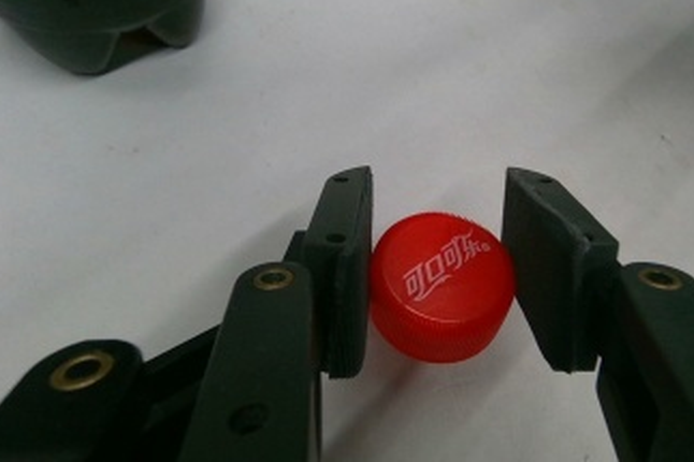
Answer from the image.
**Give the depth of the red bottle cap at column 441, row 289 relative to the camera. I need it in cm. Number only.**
8.7

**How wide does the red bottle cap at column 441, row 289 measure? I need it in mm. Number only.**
28

